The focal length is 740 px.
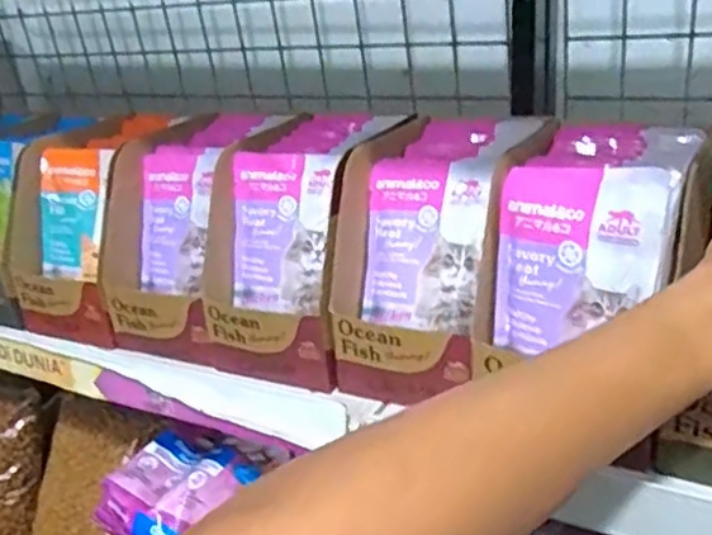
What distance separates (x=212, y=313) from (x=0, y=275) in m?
0.218

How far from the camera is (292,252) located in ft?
1.730

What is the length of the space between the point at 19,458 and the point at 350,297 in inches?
18.73

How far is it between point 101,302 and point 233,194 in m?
0.139

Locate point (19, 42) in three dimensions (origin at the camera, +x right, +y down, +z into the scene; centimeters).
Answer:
(-49.2, -32.9, 108.7)

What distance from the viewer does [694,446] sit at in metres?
0.384

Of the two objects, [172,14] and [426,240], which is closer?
[426,240]

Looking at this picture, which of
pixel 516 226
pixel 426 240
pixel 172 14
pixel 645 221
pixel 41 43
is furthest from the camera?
pixel 41 43

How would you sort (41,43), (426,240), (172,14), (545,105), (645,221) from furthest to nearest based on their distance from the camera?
(41,43) > (172,14) > (545,105) > (426,240) > (645,221)

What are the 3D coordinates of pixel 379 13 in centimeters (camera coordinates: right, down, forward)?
(2.8, -30.5, 89.3)

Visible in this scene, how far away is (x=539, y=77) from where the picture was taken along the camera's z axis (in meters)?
0.646

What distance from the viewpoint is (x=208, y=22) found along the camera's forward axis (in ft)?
3.211

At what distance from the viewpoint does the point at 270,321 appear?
507 millimetres

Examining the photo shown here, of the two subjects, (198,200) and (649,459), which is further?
(198,200)

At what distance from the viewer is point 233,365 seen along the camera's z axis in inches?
21.39

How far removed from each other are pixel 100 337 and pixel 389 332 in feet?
0.863

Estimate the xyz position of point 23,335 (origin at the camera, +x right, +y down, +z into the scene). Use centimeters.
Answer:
(-27.1, 5.5, 60.6)

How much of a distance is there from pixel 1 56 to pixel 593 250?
1003mm

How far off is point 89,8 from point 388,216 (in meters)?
0.699

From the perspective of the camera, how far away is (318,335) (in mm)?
492

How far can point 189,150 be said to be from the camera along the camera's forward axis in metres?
0.620

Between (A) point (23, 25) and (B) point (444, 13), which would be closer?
(B) point (444, 13)

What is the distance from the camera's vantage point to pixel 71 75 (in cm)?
106.7
